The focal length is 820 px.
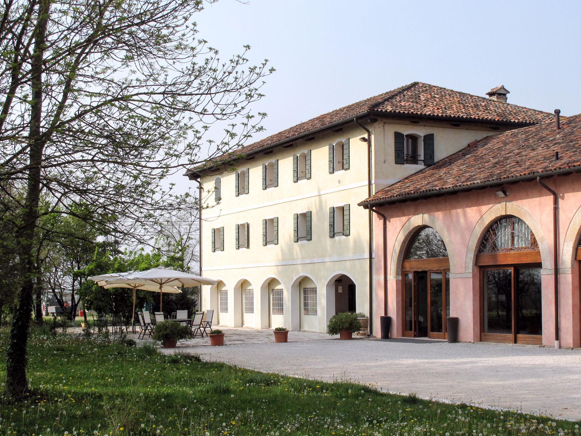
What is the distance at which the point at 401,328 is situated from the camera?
26.8m

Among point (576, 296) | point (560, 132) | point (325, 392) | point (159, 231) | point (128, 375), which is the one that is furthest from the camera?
point (560, 132)

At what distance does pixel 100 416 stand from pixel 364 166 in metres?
21.2

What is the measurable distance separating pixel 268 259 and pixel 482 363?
65.4ft

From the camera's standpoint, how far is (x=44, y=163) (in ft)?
27.9

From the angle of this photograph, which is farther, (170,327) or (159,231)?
(170,327)

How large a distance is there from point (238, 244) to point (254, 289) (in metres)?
2.70

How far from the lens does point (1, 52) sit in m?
7.90

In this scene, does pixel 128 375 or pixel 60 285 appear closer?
pixel 128 375

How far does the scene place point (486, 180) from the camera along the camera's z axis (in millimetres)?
22396

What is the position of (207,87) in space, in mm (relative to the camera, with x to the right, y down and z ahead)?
(-916, -1441, 8997)

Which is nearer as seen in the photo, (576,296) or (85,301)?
(576,296)

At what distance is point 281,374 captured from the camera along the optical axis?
1442cm

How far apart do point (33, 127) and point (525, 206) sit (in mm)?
16206

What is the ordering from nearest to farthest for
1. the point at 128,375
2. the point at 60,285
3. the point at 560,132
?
the point at 128,375 < the point at 560,132 < the point at 60,285

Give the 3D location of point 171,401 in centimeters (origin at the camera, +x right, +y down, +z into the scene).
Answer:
(-148, 228, 1026)

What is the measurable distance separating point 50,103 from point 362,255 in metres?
21.2

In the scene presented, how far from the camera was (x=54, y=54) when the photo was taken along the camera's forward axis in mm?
8316

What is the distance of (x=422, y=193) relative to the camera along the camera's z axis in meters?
24.7

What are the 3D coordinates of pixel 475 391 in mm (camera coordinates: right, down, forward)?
(2748, 2573, 12169)

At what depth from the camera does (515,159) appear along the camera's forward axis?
23553 millimetres

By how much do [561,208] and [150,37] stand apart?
1449 cm

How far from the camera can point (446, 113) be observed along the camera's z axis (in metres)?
29.2
